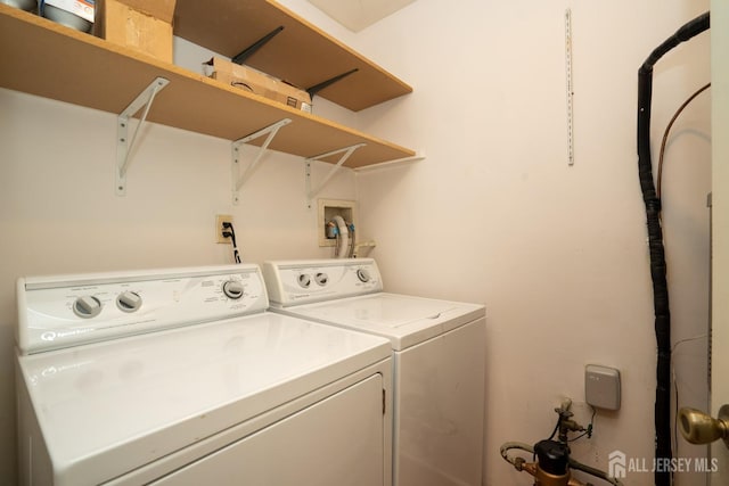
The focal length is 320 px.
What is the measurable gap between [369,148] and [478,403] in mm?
1226

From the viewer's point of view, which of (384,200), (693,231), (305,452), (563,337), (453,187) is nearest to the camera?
(305,452)

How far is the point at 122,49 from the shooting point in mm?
751

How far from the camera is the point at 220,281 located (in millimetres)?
1118

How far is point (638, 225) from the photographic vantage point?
1130 mm

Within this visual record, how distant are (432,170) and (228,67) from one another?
101 centimetres

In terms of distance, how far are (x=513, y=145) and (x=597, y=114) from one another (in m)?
0.30

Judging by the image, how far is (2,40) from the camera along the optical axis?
71 cm

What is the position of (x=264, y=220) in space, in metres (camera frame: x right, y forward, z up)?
(-0.48, 1.54, 0.11)

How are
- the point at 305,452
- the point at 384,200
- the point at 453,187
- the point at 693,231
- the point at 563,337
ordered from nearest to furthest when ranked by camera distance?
the point at 305,452 → the point at 693,231 → the point at 563,337 → the point at 453,187 → the point at 384,200

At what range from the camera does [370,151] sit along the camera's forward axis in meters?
1.62

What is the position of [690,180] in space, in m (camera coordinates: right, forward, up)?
(1.06, 1.05, 0.20)

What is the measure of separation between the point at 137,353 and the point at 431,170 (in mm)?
1411

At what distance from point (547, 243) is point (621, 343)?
43cm

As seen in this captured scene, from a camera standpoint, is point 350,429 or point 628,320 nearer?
point 350,429

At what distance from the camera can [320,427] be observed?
68cm

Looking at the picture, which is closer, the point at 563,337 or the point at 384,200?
the point at 563,337

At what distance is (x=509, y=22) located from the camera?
1.42 meters

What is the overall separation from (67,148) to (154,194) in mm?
263

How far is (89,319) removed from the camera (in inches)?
32.9

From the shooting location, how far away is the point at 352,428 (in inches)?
29.4

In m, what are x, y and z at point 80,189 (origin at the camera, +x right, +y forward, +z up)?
(-0.91, 1.03, 0.17)
